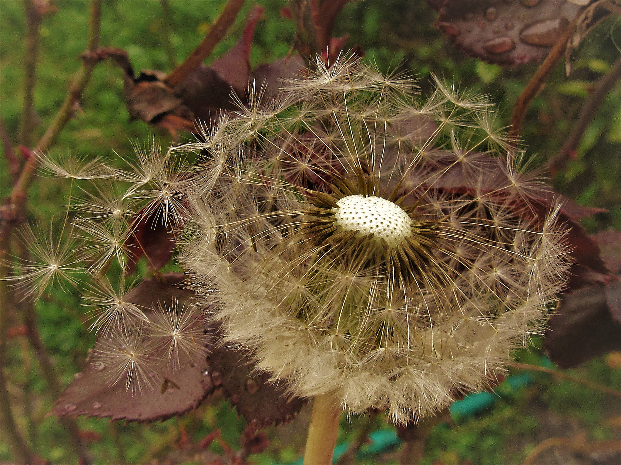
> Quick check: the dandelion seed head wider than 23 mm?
yes
